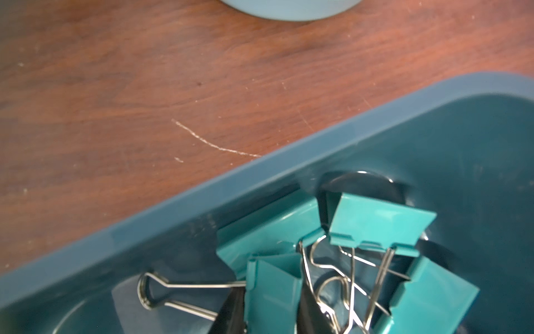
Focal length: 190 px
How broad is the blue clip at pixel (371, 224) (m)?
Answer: 0.028 meters
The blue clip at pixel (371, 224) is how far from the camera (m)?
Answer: 0.097 meters
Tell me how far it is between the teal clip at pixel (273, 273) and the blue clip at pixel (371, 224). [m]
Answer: 0.057 meters
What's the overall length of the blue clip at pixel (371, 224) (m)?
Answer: 0.053 meters
